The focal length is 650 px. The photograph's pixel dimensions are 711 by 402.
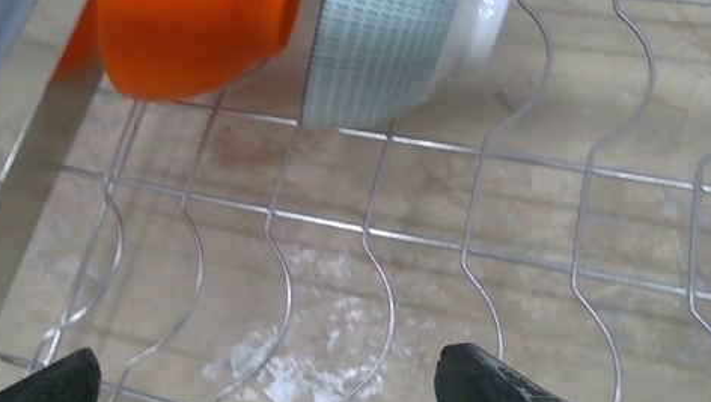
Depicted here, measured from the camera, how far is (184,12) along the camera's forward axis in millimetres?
221

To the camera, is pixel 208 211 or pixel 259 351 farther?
pixel 208 211

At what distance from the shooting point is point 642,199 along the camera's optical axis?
28.9 cm

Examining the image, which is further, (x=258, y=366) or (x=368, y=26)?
(x=258, y=366)

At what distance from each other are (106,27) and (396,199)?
146 millimetres

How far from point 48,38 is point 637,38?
319 mm

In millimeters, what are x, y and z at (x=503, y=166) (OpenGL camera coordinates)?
(67, 15, -304)

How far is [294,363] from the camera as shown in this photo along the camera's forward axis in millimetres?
276

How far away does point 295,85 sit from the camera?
1.105 ft

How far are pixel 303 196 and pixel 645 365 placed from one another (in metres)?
0.16

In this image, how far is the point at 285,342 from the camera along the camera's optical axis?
11.06 inches

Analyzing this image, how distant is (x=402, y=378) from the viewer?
0.881 ft

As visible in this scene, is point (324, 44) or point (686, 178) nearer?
point (324, 44)

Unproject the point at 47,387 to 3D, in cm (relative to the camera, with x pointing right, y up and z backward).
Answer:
(-5.4, -3.3, -10.8)

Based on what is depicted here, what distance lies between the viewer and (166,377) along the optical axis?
0.920ft

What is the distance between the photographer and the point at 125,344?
289mm

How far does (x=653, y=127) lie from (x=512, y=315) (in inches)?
4.31

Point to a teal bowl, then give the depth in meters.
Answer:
(387, 5), 0.200 meters
